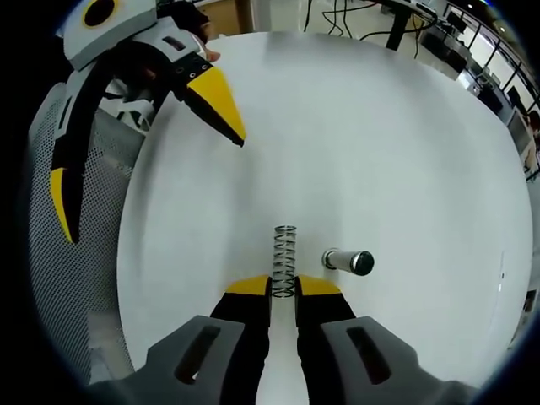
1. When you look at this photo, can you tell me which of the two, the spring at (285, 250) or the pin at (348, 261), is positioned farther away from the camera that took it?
The spring.
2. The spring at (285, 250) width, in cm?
1.5 cm.
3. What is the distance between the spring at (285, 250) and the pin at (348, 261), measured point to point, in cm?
5.5 cm.
